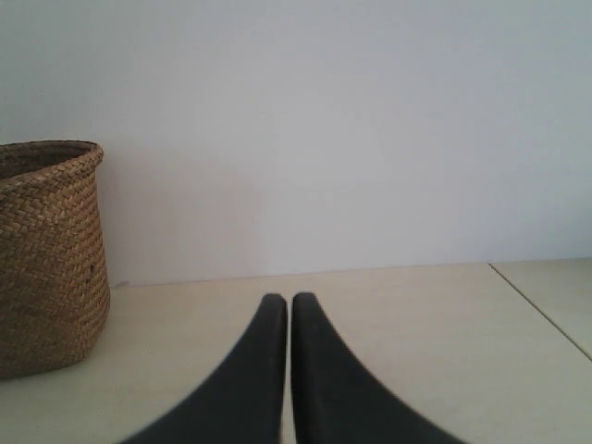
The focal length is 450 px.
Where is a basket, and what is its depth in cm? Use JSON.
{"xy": [45, 255], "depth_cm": 47.5}
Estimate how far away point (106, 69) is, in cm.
59.3
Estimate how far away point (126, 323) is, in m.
0.626
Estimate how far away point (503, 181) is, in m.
0.696
